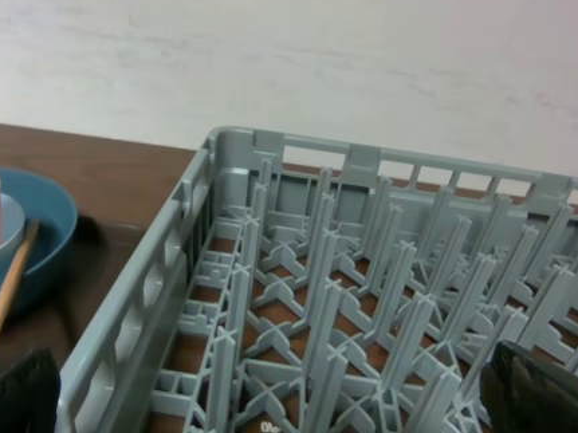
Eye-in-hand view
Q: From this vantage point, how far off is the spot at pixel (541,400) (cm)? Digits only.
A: 7.5
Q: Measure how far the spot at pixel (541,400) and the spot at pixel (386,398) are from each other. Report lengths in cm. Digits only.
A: 22.1
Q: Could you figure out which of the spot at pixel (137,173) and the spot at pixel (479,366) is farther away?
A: spot at pixel (137,173)
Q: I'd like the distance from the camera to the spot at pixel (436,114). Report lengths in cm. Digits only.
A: 58.0
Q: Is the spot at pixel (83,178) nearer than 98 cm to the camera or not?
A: Yep
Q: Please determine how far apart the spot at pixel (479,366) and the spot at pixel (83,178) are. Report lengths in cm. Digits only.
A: 44.5
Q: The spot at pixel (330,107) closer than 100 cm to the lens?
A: Yep
